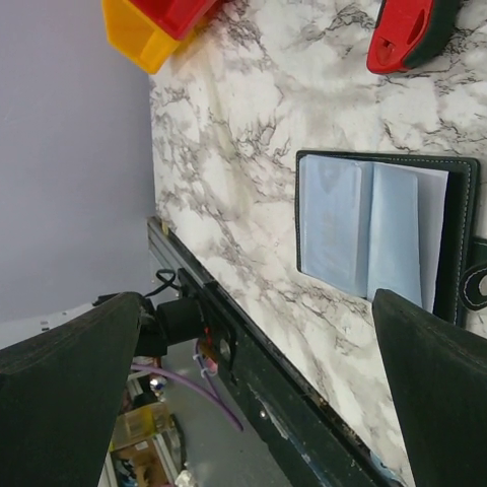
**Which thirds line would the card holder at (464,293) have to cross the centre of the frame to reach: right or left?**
left

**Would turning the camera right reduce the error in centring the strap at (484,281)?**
yes

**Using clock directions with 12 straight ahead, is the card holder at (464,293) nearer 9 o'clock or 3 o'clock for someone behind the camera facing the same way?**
3 o'clock

